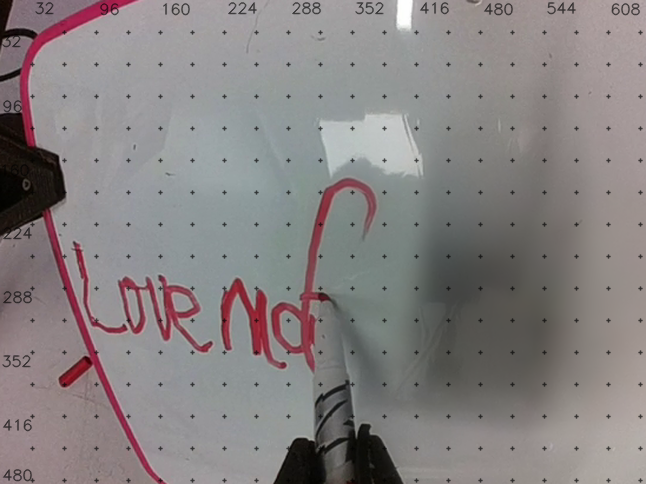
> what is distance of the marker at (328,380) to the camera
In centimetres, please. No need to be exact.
roughly 10 centimeters
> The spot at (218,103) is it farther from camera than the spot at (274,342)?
nope
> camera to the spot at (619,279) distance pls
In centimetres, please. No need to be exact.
roughly 10 centimeters
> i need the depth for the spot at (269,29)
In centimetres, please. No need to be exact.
roughly 11 centimeters
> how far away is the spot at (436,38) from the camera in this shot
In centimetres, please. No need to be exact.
roughly 10 centimeters
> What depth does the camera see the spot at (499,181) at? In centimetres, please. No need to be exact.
roughly 10 centimeters
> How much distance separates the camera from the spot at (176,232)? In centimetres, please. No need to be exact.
roughly 14 centimeters
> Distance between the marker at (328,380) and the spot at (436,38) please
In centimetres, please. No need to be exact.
roughly 10 centimeters
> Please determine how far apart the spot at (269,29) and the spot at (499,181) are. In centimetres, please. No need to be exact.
roughly 8 centimeters
